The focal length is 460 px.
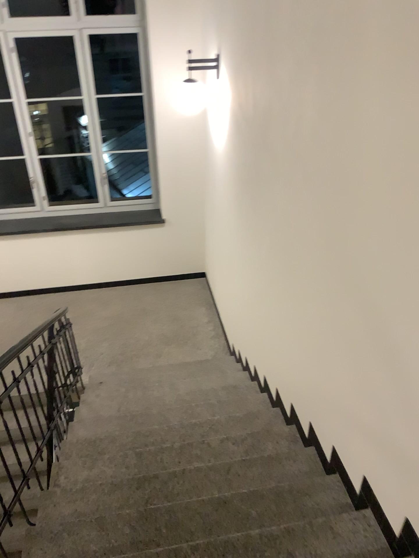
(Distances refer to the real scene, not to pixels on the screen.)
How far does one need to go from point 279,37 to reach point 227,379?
2824 mm

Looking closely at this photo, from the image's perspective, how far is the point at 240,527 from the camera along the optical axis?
2113 mm

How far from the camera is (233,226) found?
4.28m

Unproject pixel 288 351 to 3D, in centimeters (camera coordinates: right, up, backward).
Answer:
(52, -51, -306)

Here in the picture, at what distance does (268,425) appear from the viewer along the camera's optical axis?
10.3ft

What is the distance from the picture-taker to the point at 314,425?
8.91ft

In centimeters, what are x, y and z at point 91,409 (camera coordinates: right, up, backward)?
(-94, -110, -374)

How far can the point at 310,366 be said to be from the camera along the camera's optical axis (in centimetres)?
269

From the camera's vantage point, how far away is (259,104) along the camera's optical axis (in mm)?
3074

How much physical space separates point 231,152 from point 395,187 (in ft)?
8.70

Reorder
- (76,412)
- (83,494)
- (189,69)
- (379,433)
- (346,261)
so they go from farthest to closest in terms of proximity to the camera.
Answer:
(189,69) → (76,412) → (83,494) → (346,261) → (379,433)

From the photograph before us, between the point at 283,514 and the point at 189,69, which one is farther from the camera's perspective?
the point at 189,69

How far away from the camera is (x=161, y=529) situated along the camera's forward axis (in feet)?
7.04

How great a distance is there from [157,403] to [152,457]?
3.13 feet

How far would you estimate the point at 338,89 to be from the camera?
196 centimetres

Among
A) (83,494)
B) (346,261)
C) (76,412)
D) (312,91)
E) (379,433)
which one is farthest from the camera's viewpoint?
(76,412)

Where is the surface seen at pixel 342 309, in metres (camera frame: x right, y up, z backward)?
(0.62, -0.17, -2.17)

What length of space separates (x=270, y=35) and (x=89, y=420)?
9.56ft

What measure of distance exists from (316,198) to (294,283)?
643 mm

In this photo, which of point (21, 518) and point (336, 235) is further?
point (21, 518)

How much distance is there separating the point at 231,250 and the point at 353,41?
278cm

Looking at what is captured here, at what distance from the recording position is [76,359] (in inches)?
147
